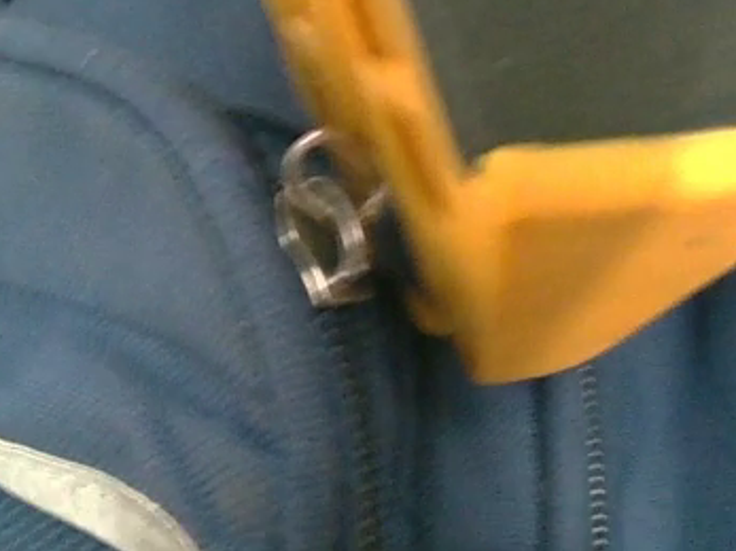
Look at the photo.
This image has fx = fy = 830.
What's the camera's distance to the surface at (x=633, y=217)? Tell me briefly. Estimated at 6.0 centimetres.
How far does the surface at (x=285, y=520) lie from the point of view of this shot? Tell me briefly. Approximately 9.0 centimetres.
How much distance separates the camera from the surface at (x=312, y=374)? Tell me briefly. 9.6 centimetres, roughly.
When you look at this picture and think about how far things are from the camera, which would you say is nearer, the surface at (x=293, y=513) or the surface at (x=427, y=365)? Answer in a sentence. The surface at (x=293, y=513) is closer.
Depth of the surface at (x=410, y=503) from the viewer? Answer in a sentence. The camera is 10.2 centimetres from the surface at (x=410, y=503).
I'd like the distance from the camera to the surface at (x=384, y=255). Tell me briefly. Maybe 10.2 centimetres.
